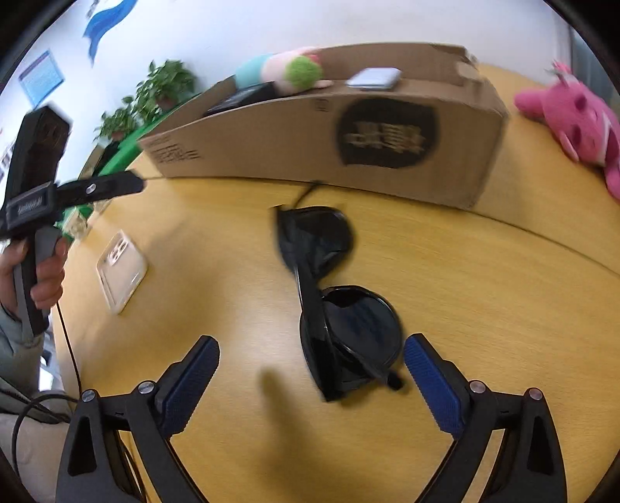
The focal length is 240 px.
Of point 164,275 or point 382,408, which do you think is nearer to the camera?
point 382,408

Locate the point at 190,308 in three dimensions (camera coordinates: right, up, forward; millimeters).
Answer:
(-99, -34, 174)

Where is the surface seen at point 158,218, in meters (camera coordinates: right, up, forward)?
(-0.207, 0.066, 0.270)

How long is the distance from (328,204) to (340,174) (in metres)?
0.03

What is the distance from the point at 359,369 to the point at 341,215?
0.11 meters

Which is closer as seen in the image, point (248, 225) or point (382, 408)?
point (382, 408)

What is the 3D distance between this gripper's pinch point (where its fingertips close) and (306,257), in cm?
4.6

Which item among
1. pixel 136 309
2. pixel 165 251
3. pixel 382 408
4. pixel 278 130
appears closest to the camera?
pixel 382 408

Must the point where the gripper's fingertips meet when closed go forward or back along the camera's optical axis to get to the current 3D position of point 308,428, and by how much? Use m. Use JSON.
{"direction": "back", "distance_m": 0.020}

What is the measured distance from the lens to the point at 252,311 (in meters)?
0.16

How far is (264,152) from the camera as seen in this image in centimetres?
18.8

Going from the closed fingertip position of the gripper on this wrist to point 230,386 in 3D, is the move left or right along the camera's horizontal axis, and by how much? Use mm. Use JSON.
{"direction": "left", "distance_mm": 53}

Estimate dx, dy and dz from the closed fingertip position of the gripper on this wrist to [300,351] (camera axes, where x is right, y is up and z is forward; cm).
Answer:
(-0.7, -1.4, 0.6)

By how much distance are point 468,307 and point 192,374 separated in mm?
147

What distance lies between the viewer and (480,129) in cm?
8.7

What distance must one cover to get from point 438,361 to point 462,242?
97 mm

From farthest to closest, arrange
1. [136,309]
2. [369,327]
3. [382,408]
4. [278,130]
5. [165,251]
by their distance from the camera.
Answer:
[165,251], [136,309], [278,130], [369,327], [382,408]

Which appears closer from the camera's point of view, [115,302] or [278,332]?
[278,332]

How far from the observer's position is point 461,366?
102 mm

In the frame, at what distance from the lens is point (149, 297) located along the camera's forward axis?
0.646 feet

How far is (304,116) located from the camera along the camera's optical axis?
0.14 m

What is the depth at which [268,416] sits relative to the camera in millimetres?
118

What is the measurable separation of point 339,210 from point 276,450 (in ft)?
0.57

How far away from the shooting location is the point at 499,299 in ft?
0.37

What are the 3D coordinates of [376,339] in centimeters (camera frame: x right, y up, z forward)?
(3.6, -3.9, 12.1)

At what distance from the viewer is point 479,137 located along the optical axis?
0.09m

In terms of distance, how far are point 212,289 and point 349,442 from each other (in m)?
0.15
